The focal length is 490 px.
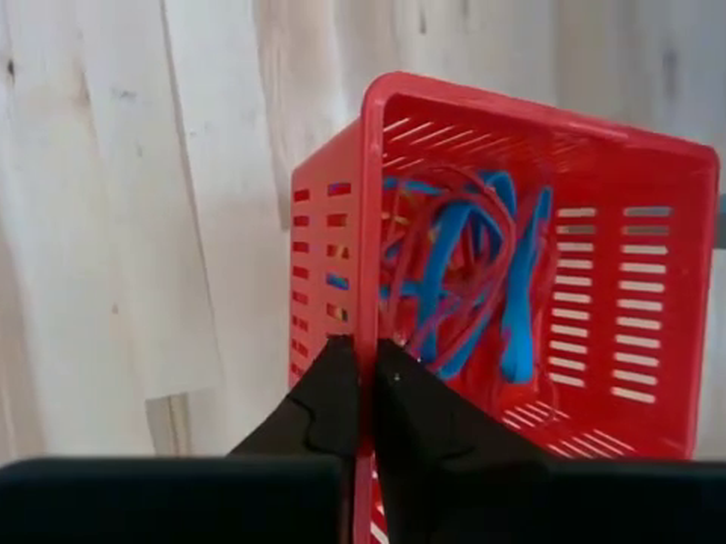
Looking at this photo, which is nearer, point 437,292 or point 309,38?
point 437,292

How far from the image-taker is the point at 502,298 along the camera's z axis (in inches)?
7.56

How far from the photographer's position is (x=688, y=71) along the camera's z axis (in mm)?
329

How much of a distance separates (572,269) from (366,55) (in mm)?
158

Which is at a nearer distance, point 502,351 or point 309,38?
point 502,351

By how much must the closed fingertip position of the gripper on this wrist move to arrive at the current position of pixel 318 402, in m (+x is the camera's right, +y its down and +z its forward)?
(-0.006, 0.001, -0.037)

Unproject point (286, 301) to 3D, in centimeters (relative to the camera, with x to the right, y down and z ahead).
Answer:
(-4.3, 1.6, 27.0)

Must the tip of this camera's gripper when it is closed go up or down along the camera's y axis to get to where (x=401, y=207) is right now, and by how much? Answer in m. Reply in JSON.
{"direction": "up", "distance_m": 0.041}

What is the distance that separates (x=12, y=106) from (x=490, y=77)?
0.256 meters

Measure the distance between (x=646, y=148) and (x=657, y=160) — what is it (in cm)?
1.4

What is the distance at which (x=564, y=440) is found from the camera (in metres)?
0.187

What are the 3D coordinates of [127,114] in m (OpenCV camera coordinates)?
(-0.120, -0.081, 0.238)

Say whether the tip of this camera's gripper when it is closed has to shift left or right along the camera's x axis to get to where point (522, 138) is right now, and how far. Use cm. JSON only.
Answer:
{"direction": "right", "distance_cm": 4.4}

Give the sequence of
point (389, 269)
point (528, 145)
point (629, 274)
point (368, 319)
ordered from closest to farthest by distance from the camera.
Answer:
point (368, 319) < point (528, 145) < point (389, 269) < point (629, 274)

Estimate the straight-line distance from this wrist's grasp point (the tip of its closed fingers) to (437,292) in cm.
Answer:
7.1

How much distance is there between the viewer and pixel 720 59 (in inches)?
13.18

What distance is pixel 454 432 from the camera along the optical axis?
6.6cm

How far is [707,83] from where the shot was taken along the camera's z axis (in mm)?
334

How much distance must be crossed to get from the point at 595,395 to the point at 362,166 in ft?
0.488

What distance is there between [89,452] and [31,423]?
0.034 metres

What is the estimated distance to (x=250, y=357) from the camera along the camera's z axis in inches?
10.56

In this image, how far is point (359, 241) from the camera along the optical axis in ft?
0.324

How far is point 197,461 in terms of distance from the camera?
1.36 inches

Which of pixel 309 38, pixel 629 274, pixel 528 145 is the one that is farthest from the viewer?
pixel 309 38

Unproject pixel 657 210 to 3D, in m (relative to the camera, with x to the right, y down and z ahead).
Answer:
(0.102, -0.021, 0.181)

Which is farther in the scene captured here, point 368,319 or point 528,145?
point 528,145

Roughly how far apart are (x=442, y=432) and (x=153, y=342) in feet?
0.734
